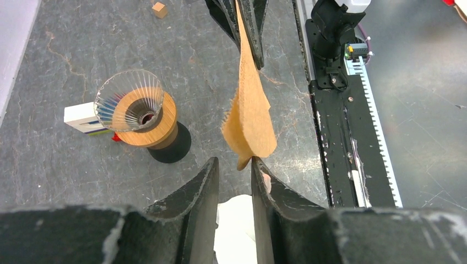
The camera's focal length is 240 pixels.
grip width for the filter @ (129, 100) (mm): 93
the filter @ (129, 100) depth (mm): 375
